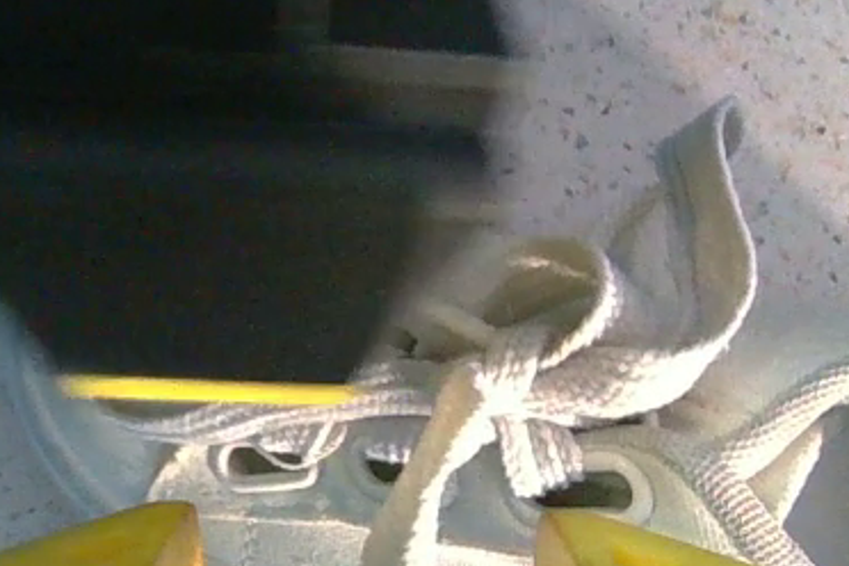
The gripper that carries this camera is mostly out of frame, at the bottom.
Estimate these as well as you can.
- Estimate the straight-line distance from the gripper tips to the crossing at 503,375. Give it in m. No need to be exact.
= 0.04
